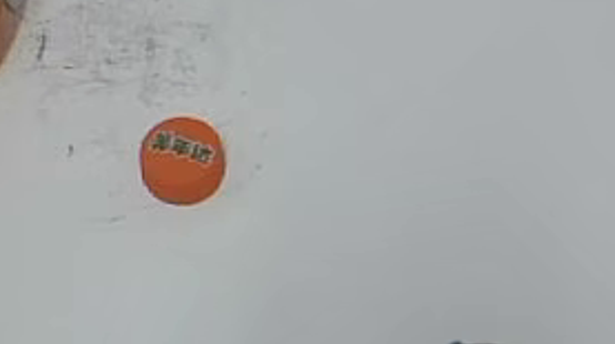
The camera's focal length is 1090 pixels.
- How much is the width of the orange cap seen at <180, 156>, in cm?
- 2.8 cm
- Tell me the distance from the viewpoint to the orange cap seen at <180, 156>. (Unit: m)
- 0.361 m
